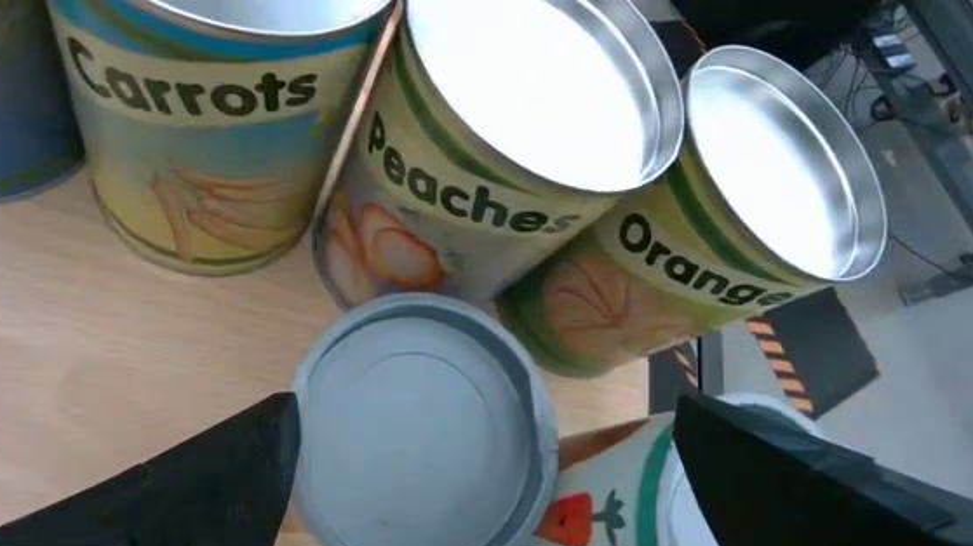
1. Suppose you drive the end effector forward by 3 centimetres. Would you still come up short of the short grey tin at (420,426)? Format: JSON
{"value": false}
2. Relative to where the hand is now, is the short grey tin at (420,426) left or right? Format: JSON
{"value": "left"}
